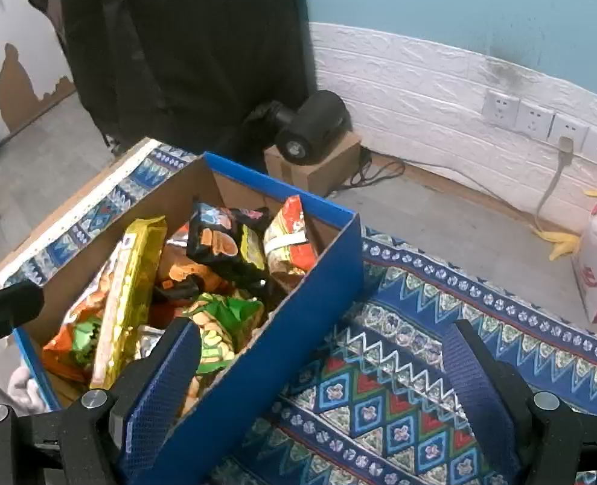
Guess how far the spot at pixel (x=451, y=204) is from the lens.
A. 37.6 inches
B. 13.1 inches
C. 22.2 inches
A
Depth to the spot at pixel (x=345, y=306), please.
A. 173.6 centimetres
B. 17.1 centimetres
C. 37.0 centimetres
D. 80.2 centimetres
C
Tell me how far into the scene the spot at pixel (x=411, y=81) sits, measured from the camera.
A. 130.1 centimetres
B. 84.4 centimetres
B
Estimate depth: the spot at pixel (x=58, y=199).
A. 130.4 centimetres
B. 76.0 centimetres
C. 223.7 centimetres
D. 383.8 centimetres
A
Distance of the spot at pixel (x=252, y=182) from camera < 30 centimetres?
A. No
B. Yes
A
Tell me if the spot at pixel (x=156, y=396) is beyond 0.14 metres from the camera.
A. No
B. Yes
A
